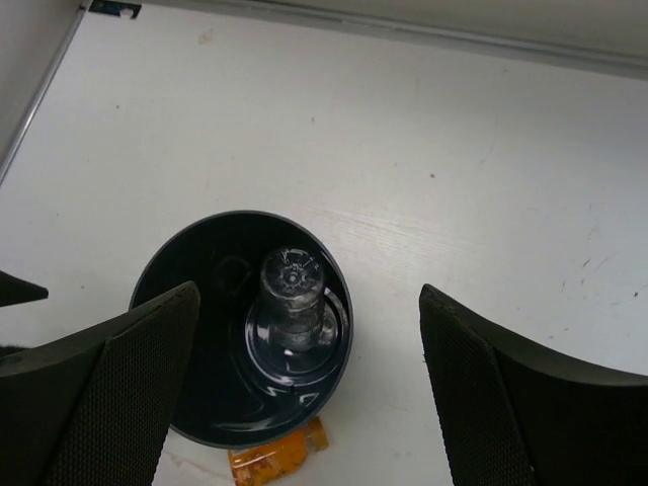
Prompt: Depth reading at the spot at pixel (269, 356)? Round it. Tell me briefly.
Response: It's roughly 0.52 m from the lens.

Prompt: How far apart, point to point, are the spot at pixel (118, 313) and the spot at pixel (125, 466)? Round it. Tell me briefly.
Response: Close to 0.57 m.

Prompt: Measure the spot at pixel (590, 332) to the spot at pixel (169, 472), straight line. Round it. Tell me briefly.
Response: Straight line: 0.59 m.

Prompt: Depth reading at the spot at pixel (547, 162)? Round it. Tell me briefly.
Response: Looks like 0.56 m.

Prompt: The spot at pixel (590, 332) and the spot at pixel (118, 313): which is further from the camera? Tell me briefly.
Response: The spot at pixel (118, 313) is farther.

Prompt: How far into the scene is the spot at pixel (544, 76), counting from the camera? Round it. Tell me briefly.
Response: It's 0.59 m away.

